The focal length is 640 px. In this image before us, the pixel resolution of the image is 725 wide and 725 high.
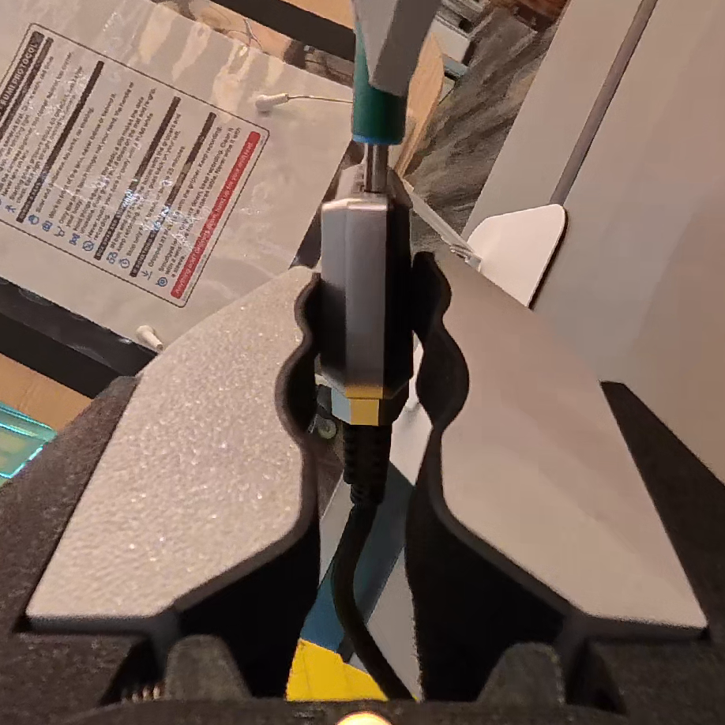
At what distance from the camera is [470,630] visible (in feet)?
0.244

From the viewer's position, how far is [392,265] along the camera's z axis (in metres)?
0.118

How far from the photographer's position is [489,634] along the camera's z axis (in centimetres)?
7.2

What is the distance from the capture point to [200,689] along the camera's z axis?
5.9 cm

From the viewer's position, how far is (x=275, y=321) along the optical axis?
107mm

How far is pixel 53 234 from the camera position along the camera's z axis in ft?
1.341

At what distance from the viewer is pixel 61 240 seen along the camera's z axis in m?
0.409

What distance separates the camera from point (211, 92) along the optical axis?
0.402 metres
